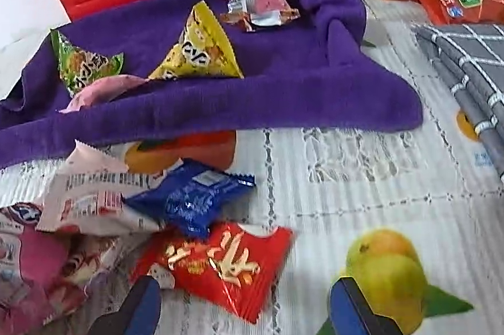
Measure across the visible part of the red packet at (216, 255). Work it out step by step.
Actual size ≈ 6.4 cm
Edges: (163, 236), (276, 278)
Size in pixels = sqrt((276 - 163)^2 + (278 - 236)^2) = 121 px
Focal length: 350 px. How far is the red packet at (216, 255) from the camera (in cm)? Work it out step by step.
Distance from the camera = focal length * actual size / size in pixels = 350 * 6.4 / 121 = 18.5 cm
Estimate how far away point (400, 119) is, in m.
0.222
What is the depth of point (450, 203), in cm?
18.5
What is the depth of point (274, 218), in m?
0.202
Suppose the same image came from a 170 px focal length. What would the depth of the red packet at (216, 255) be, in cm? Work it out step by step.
Distance from the camera = focal length * actual size / size in pixels = 170 * 6.4 / 121 = 9.0 cm
